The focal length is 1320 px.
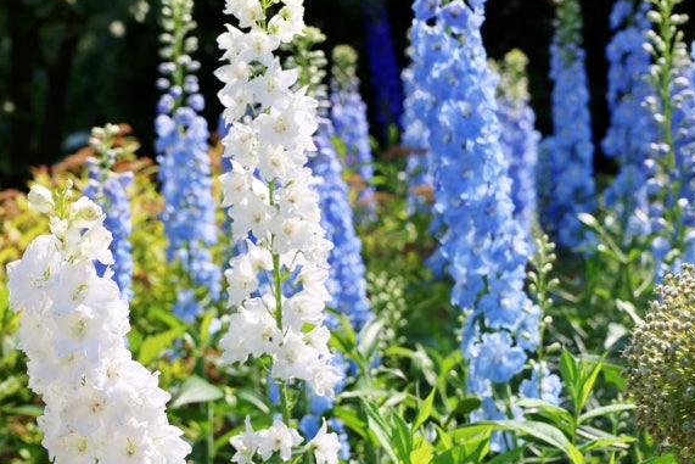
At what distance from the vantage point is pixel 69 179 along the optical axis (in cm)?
205

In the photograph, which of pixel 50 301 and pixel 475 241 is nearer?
pixel 50 301

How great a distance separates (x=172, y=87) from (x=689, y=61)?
1830 millimetres

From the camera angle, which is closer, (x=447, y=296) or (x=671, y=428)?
(x=671, y=428)

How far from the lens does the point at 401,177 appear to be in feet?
23.5

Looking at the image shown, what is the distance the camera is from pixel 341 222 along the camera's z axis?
456 cm

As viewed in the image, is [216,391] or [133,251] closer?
[216,391]

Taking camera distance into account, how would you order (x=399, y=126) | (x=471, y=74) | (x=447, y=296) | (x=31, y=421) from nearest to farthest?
(x=471, y=74)
(x=31, y=421)
(x=447, y=296)
(x=399, y=126)

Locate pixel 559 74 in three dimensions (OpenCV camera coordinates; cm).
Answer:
(94, -70, 593)

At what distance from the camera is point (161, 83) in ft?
15.6

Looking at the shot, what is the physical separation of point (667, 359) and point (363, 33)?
8.18 m

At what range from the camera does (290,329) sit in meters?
2.58

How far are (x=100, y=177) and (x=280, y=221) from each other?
1.61 meters

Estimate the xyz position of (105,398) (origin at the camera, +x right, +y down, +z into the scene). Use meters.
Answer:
(-0.37, 0.25, 1.99)

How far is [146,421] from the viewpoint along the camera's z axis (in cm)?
204

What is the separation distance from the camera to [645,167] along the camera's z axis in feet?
16.9

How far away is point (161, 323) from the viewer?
517 cm

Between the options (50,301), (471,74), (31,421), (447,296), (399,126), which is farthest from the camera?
(399,126)

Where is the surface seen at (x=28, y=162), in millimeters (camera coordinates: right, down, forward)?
(-2122, -461, 8708)

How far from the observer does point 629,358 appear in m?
2.32

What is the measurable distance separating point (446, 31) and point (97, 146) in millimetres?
1104

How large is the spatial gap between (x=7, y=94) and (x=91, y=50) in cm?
170

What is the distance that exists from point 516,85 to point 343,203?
7.34 ft
